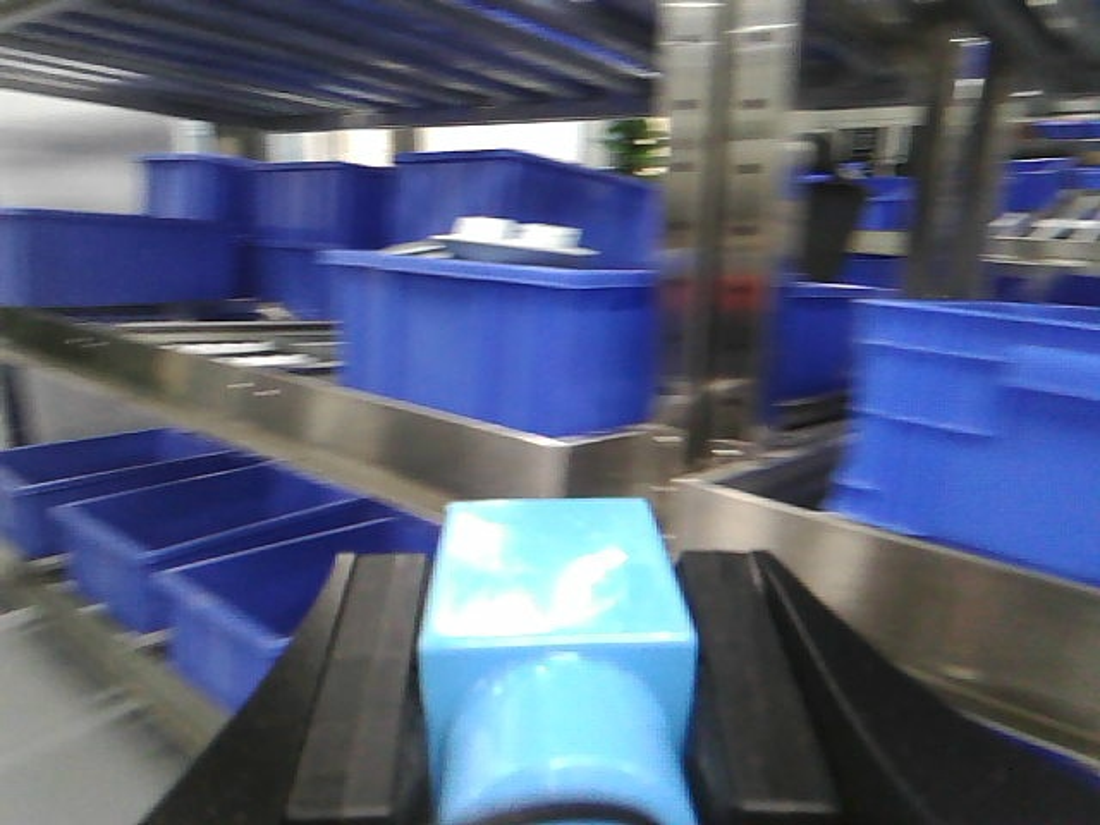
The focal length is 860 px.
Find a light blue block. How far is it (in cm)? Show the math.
Location: (554, 611)
Opposite edges: (418, 661), (696, 661)
Span in pixels = 696 − 418 = 278 px
True span ≈ 3.1 cm
Distance from the camera = focal length × true span / span in pixels = 860 × 3.1 / 278 = 9.6 cm
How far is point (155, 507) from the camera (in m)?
1.763
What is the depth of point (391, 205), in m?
1.355
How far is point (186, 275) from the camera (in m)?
1.516
